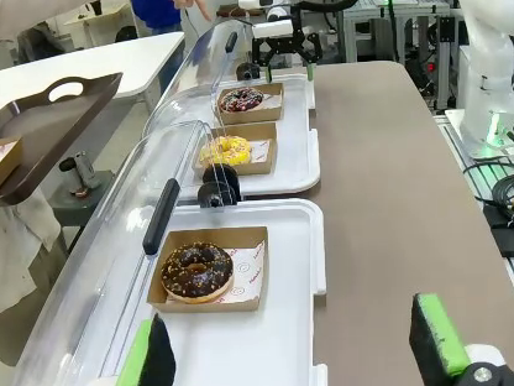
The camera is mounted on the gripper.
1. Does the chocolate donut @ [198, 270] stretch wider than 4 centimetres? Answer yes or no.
Yes.
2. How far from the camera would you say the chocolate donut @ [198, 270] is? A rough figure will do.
22 inches, roughly.
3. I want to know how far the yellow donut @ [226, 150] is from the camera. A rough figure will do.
The depth is 31 inches.
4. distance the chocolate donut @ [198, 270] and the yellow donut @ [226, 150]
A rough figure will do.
Best guess: 11 inches.
